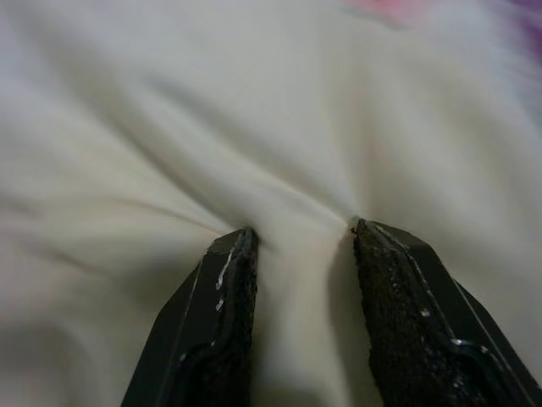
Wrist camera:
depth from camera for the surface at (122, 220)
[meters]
0.099 m
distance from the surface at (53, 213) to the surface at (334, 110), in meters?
0.087 m
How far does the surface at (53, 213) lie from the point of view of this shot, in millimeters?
97 mm
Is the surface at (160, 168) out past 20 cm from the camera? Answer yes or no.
no
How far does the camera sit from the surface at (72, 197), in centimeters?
9.8 cm
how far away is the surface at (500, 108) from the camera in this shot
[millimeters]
103 mm
